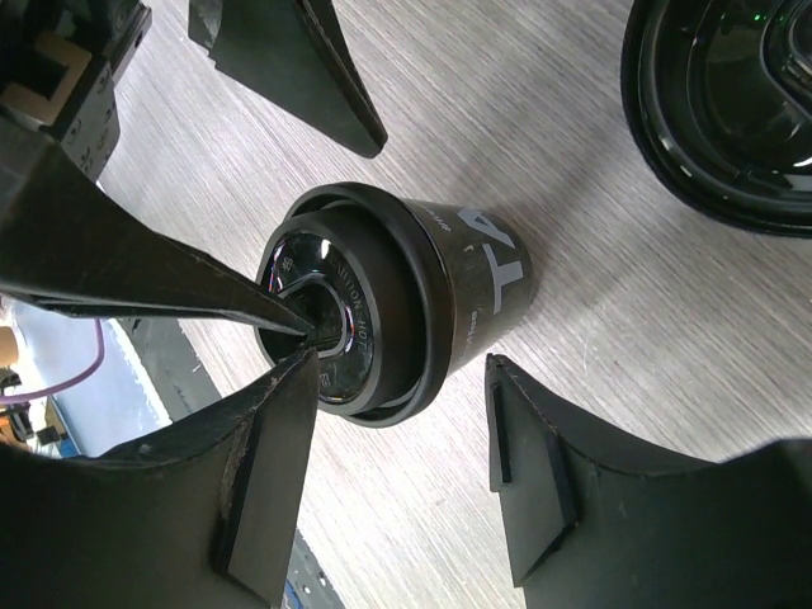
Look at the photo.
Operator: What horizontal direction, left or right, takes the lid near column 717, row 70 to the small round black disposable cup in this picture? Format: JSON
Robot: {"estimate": "left"}
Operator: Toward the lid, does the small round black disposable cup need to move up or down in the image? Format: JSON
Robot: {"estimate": "up"}
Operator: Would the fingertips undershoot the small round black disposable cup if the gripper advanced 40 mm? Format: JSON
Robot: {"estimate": false}
